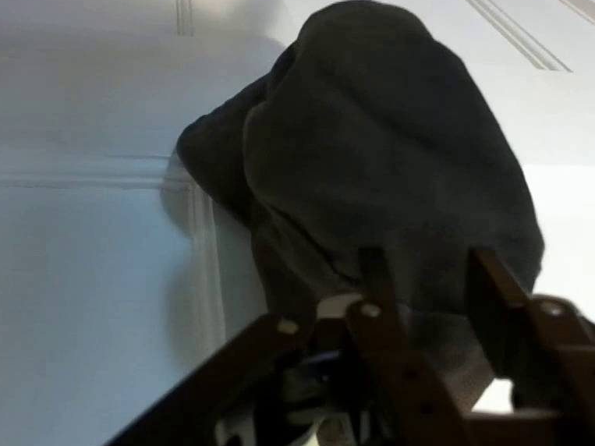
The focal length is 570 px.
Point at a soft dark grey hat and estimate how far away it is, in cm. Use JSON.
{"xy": [353, 157], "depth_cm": 20.6}
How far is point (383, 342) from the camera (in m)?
0.11
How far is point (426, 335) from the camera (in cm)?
19.2
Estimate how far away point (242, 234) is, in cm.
31.3
